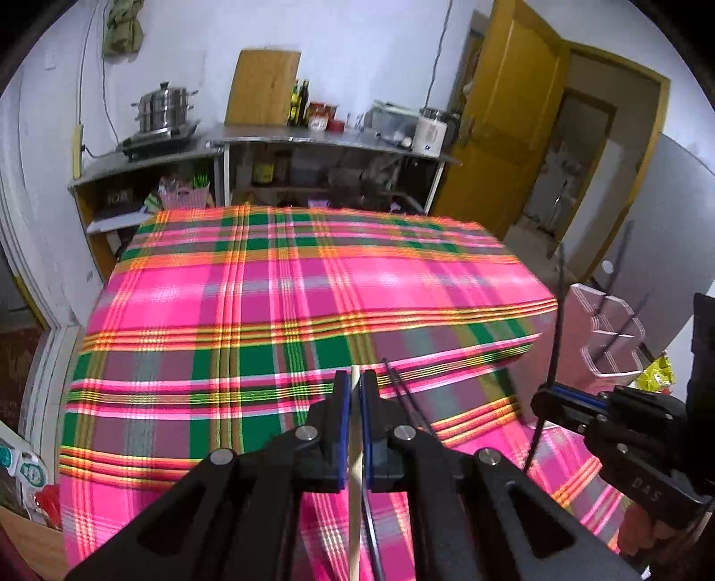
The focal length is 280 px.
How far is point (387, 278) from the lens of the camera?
37.3 cm

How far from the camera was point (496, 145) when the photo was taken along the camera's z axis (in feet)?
4.139

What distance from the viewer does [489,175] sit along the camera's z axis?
4.626ft

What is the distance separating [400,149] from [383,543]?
4.300 feet

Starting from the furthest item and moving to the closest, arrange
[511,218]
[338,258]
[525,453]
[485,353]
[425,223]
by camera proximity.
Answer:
[511,218] > [425,223] > [338,258] > [485,353] > [525,453]

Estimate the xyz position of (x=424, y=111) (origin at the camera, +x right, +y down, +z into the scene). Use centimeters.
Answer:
(33.2, -91.2, 101.8)

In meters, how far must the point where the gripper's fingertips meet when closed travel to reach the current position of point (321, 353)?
0.144

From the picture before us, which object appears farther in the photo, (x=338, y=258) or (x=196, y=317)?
(x=338, y=258)

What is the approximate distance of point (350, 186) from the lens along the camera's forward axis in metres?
1.406

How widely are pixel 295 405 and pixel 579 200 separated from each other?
319.6 cm

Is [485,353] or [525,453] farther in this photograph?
[485,353]

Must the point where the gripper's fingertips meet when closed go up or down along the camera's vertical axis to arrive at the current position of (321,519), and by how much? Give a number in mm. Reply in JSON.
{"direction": "down", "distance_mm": 126}

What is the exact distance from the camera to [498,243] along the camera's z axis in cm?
57.1

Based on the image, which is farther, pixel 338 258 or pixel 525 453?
pixel 338 258

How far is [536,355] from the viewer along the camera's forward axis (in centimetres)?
26.5

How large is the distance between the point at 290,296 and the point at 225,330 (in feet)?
0.286

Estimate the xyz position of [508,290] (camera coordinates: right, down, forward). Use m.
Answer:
(0.274, -0.029, 0.430)

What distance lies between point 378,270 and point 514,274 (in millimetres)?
299

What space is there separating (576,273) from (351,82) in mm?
2710

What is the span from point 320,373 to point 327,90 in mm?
1486

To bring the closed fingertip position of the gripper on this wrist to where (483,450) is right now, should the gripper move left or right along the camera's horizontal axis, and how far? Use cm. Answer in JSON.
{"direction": "right", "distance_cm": 3.8}

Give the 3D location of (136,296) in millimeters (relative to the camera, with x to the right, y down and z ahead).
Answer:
(-273, -14, 269)

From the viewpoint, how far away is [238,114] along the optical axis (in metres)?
1.040

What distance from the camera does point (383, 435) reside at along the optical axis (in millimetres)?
79

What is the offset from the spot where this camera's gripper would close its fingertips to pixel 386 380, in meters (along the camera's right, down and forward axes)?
(0.034, 0.038, 0.135)

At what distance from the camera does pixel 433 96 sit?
4.184 ft

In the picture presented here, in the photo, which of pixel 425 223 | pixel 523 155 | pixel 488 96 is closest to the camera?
pixel 425 223
